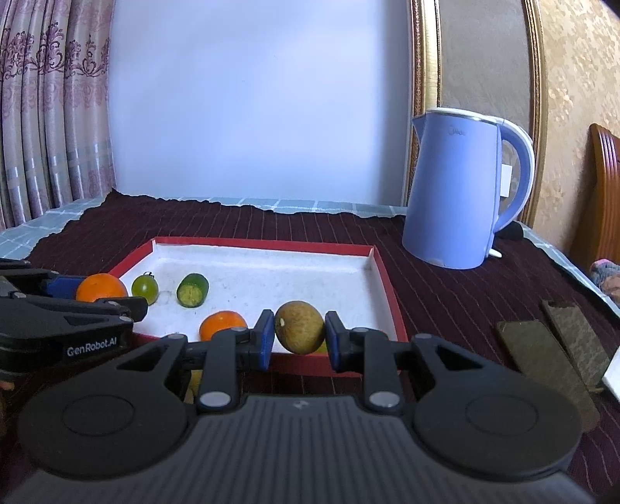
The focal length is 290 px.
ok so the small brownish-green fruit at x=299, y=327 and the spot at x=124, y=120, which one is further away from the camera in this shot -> The spot at x=124, y=120.
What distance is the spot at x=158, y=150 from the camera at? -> 101.2 cm.
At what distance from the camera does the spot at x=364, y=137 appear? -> 81.9 cm.
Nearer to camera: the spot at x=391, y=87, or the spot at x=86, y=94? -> The spot at x=391, y=87.
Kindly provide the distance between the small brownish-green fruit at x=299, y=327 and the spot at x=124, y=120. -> 128.7 cm.
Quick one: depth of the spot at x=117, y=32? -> 82.6 cm.
